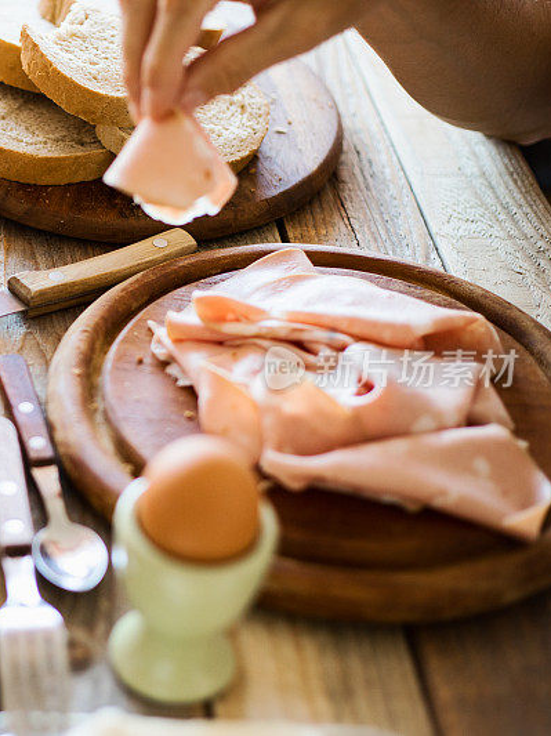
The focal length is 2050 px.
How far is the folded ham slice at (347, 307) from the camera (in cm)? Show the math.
Edges: (191, 303), (500, 343)
Physical size ≈ 13.5 cm
Size in the image = sqrt((500 - 191)^2 + (343 - 303)^2) = 312 px
Distance from the camera = focal length * physical size / size in the image = 2050 * 13.5 / 312 = 88.7 cm
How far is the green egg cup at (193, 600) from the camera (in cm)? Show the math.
Edges: (140, 477), (140, 696)
Physical size ≈ 8.1 cm
Size in the image = 696 - 477 = 219 px
Distance from the camera = focal length * physical size / size in the image = 2050 * 8.1 / 219 = 75.8 cm
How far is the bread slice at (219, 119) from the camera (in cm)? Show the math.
Edges: (103, 146), (269, 102)
Physical size ≈ 8.9 cm
Size in the image = sqrt((269 - 103)^2 + (146 - 102)^2) = 172 px
Distance from the camera = focal length * physical size / size in the image = 2050 * 8.9 / 172 = 106.1 cm
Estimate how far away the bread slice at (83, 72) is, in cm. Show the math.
Edges: (83, 2), (83, 120)
Physical size ≈ 5.9 cm
Size in the image = 120 - 2 = 118 px
Distance from the camera = focal length * physical size / size in the image = 2050 * 5.9 / 118 = 102.5 cm
